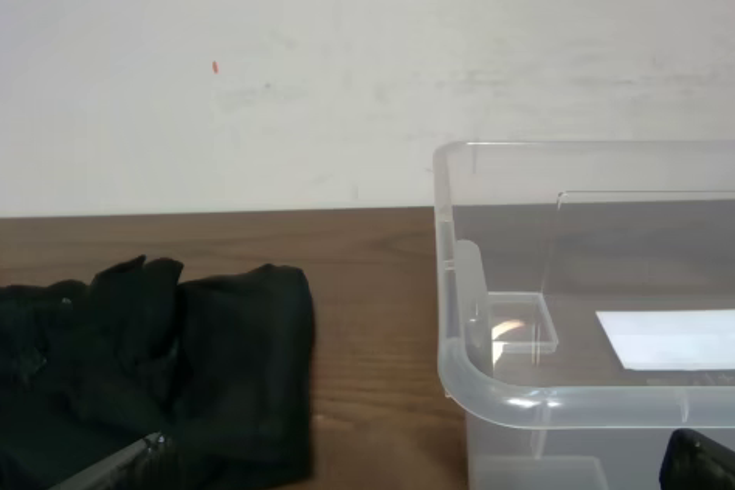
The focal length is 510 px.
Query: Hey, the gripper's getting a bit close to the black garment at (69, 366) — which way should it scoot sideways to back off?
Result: right
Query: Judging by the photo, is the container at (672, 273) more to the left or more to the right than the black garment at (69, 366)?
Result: right
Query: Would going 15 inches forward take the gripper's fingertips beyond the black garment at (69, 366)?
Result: yes
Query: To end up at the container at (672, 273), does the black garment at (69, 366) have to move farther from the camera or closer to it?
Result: farther
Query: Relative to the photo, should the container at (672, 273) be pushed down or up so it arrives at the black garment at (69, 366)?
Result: down
